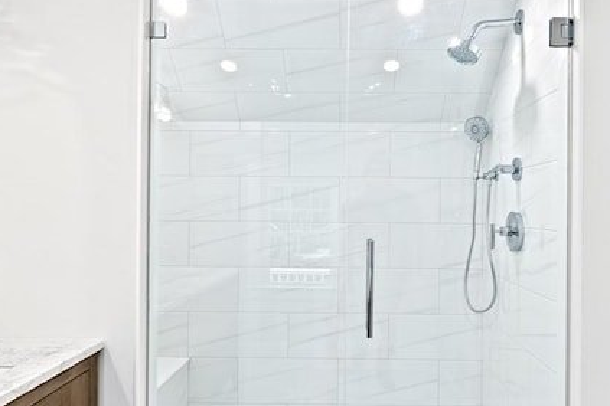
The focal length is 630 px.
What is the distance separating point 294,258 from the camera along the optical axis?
2176 mm

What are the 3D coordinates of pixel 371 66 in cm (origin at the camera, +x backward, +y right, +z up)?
(-215, 23, 47)

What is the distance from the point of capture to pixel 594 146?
194 cm

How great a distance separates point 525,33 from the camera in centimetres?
213

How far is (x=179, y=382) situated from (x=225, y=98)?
99 centimetres

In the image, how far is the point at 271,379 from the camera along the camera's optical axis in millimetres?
2173

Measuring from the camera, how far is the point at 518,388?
2136mm

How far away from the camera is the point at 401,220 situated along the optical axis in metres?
2.16

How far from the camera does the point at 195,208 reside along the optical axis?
84.9 inches

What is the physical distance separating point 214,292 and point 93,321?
15.7 inches

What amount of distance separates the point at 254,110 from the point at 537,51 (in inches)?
38.9

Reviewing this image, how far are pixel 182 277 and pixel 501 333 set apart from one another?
113 cm

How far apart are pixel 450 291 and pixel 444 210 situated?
28cm

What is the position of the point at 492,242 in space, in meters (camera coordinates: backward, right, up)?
(-2.14, 0.65, -0.14)

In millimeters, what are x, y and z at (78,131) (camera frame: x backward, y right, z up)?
(-2054, -726, 229)

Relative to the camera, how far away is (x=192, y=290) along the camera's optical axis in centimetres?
217

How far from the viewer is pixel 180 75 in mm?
2151

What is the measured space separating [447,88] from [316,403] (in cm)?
118
